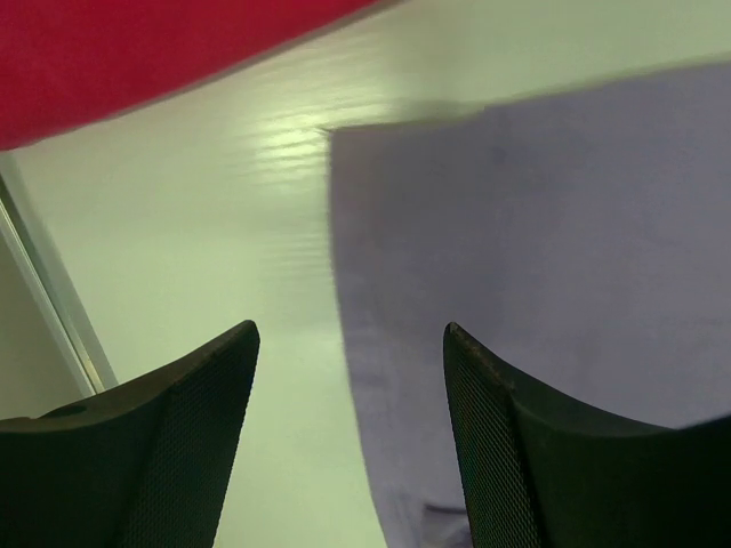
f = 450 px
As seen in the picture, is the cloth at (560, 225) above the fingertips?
yes
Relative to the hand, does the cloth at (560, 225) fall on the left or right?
right
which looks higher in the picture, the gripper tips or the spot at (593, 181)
the spot at (593, 181)
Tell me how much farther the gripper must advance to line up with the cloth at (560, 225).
6.4 cm
